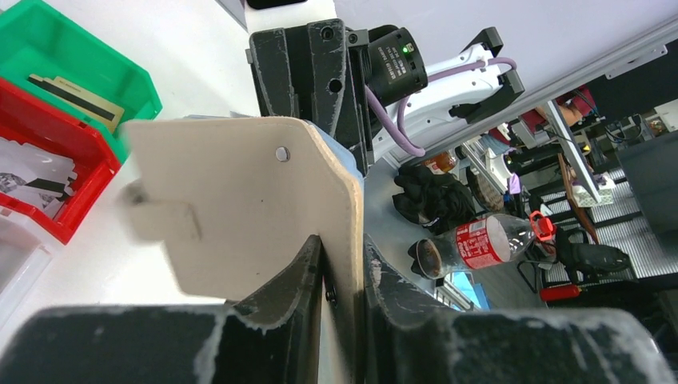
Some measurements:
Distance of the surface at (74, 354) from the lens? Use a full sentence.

From the lens, the surface at (74, 354) is about 0.03 meters away.

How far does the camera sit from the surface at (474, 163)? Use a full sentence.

In this image, the depth of the surface at (474, 163) is roughly 1.49 meters.

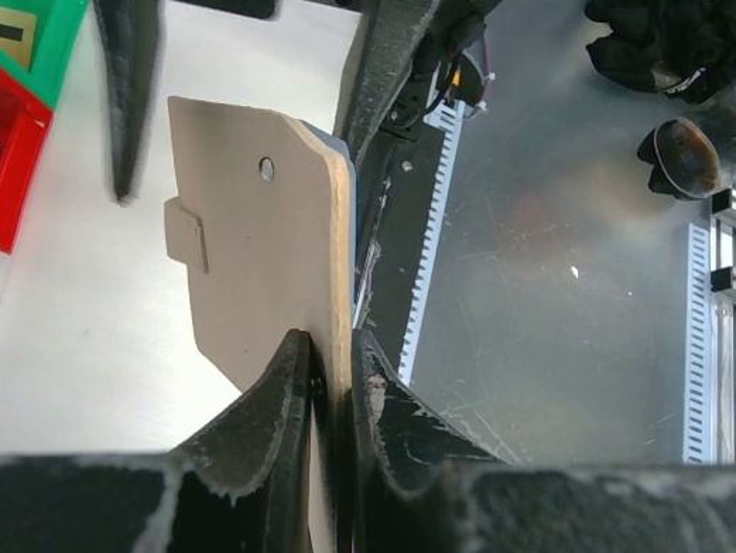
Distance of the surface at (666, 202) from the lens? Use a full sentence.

From the lens, the surface at (666, 202) is about 0.78 meters away.

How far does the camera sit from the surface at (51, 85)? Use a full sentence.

In this image, the depth of the surface at (51, 85) is roughly 0.46 meters.

